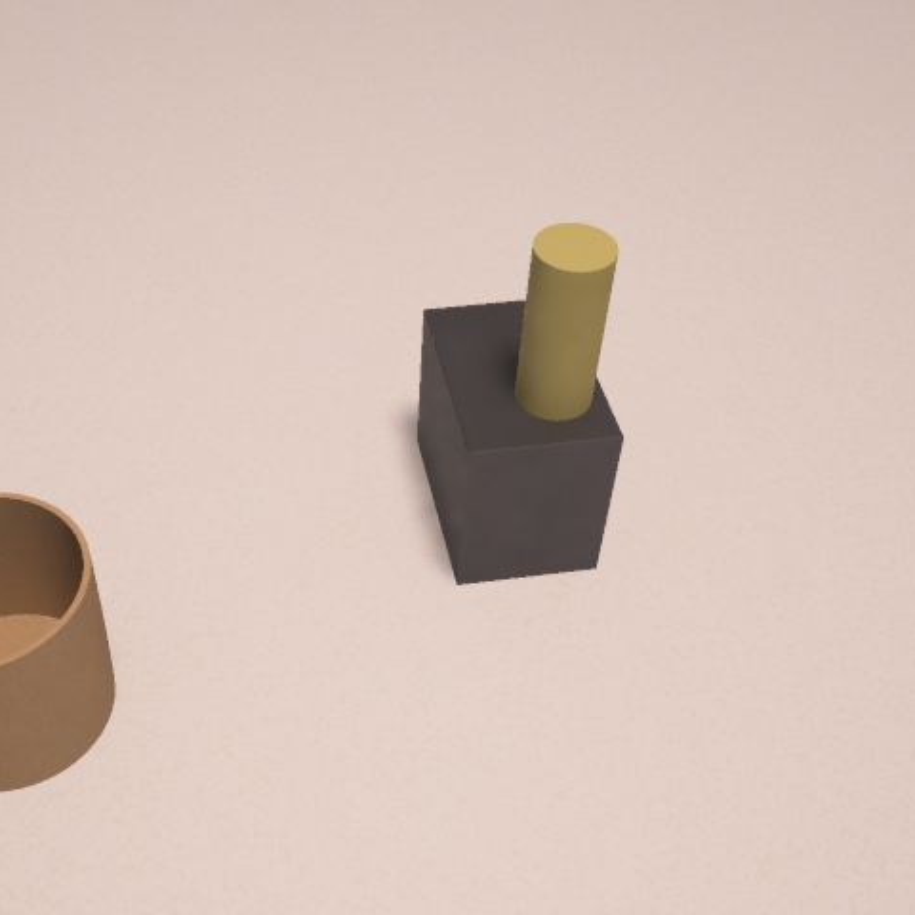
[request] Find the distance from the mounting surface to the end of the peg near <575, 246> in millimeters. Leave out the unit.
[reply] 69
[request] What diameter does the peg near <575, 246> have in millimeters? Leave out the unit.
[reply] 30
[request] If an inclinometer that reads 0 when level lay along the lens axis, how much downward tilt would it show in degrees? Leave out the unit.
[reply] 44
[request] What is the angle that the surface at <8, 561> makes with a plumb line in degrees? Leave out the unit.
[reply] 1
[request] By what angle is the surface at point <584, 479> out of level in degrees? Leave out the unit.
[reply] 90
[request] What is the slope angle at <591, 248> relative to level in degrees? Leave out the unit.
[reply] 0
